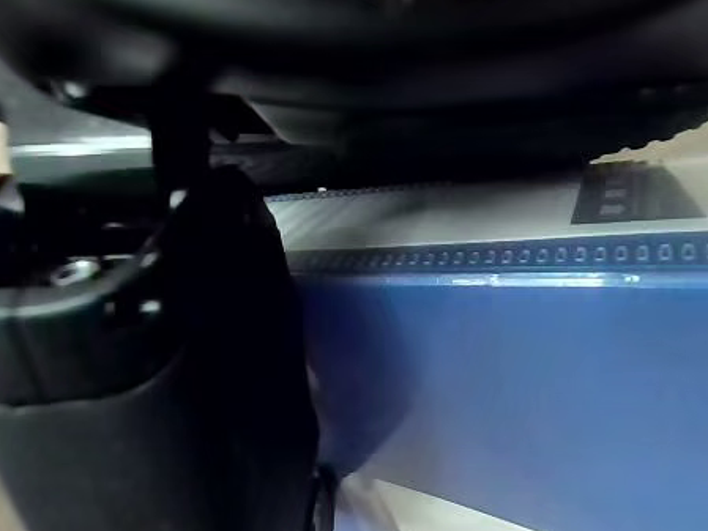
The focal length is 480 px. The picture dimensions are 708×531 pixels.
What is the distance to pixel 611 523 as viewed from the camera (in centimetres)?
7.9

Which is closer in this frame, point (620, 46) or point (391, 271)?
point (620, 46)

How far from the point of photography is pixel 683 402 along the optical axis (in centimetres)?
6.2

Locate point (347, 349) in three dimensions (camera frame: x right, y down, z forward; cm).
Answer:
(-0.1, 1.4, 7.8)

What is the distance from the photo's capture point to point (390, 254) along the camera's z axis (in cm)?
7.3

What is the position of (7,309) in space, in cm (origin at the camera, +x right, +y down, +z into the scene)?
(-3.1, 0.4, 4.3)

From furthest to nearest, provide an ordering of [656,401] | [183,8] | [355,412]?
1. [355,412]
2. [656,401]
3. [183,8]

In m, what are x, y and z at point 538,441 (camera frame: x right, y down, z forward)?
(0.030, 0.029, 0.075)

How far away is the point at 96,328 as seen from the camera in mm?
44

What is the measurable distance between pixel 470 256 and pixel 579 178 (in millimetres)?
28

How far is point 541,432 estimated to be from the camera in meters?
0.073

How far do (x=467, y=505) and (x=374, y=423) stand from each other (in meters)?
0.026

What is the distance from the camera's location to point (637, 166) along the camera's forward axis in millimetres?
81

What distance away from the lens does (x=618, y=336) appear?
0.197ft

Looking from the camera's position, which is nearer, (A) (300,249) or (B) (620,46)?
(B) (620,46)

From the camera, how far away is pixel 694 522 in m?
0.073

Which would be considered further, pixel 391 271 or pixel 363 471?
pixel 363 471

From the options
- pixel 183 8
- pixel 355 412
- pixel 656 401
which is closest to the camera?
pixel 183 8

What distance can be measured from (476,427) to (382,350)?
0.069 ft

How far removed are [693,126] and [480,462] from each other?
0.060 metres

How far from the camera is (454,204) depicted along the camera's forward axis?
0.084 meters

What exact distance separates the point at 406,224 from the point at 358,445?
0.044m

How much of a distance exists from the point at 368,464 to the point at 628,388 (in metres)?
0.052
